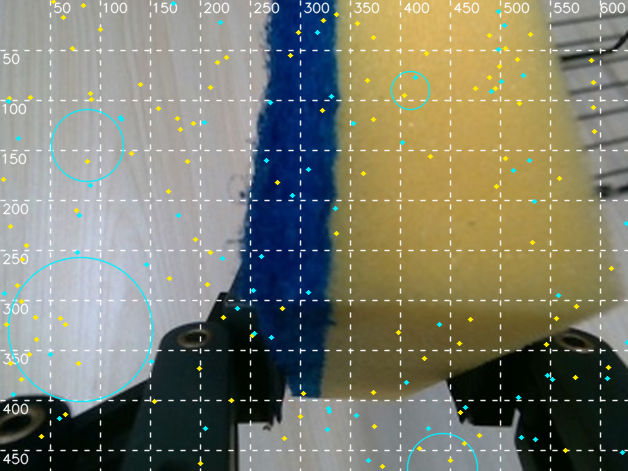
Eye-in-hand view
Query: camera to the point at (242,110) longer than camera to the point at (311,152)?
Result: Yes.
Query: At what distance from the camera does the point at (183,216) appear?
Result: Approx. 9.0 in.
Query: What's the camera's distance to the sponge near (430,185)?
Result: Approx. 1.8 in.
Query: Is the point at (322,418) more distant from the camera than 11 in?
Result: No.
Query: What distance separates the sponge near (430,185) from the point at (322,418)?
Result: Approx. 6.7 in.
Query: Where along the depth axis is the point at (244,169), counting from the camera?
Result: Approx. 9.6 in.
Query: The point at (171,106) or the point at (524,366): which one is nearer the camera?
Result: The point at (524,366).
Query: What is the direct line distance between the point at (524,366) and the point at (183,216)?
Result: Approx. 7.5 in.
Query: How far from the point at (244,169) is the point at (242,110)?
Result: Approx. 1.7 in.
